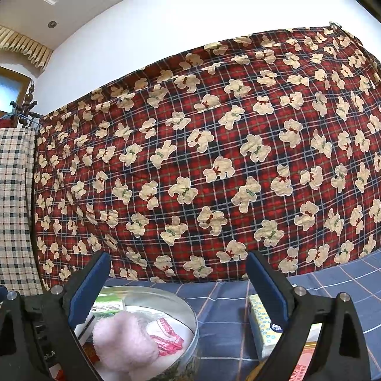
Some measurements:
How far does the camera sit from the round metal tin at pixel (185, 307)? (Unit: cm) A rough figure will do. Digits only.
22

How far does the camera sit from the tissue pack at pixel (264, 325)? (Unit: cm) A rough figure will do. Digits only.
16

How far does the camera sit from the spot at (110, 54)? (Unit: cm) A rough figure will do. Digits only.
61

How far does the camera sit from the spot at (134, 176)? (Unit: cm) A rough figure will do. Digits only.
50

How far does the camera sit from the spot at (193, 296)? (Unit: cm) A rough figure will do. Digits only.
37

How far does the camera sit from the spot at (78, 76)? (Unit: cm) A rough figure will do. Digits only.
65

